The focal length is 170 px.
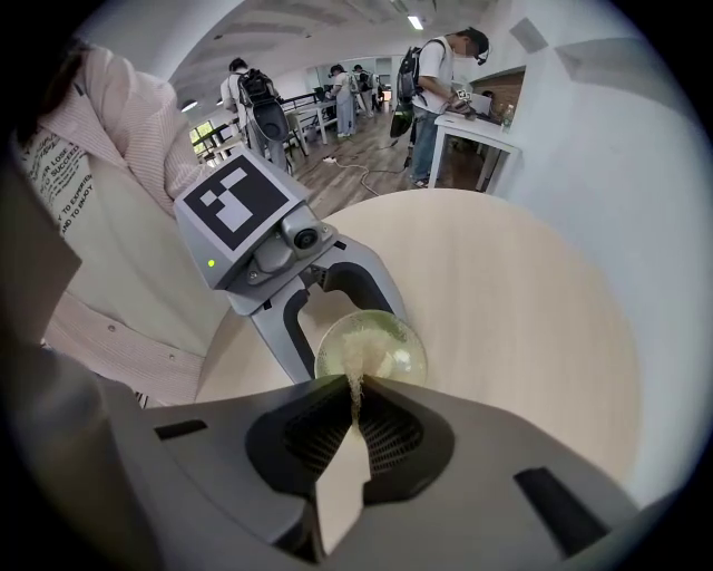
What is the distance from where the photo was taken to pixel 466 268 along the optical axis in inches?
9.68

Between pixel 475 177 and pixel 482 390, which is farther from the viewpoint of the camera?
pixel 475 177

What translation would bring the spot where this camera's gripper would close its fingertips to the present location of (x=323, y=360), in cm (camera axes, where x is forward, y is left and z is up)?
(1.8, 2.0, -0.4)

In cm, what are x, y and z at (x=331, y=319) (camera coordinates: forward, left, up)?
(22.8, 3.7, -4.4)

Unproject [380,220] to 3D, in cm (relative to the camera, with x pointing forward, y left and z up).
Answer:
(30.9, -4.2, 13.0)

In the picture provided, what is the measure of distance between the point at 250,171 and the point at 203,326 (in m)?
0.24

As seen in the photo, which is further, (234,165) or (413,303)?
(413,303)

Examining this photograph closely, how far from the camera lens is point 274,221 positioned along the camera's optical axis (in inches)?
4.07

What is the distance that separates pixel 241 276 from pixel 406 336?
138mm

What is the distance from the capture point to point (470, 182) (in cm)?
162.1

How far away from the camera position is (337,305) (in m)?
0.24

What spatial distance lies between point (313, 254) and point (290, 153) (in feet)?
12.05

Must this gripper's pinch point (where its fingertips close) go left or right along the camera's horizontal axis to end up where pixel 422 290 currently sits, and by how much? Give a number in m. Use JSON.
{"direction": "right", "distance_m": 0.100}

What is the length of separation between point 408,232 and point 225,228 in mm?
273

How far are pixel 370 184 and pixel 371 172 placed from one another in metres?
0.33

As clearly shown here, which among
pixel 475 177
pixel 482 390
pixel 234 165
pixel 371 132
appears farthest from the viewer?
pixel 371 132

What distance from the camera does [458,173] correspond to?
1.73 metres

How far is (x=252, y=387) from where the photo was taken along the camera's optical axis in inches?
7.26

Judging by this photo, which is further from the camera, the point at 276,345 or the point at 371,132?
the point at 371,132

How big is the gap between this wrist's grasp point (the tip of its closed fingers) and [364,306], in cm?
10.0

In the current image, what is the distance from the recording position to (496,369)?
171mm

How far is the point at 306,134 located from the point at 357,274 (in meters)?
4.13

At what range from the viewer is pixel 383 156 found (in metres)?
2.13

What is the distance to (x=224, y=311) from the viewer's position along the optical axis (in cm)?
23.6

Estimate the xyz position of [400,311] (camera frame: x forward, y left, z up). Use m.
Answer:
(0.147, -0.037, -0.021)

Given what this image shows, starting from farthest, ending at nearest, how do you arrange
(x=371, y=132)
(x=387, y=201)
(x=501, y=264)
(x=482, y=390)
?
(x=371, y=132), (x=387, y=201), (x=501, y=264), (x=482, y=390)

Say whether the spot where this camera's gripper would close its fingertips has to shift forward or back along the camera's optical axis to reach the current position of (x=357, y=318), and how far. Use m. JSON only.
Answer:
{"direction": "forward", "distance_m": 0.026}
